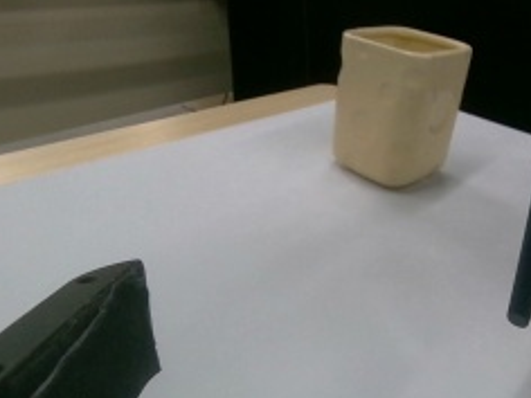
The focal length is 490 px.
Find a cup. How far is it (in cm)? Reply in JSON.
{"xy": [403, 70], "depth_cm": 34.3}
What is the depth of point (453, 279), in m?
0.308
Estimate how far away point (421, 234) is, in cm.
34.8
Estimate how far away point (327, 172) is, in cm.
41.8
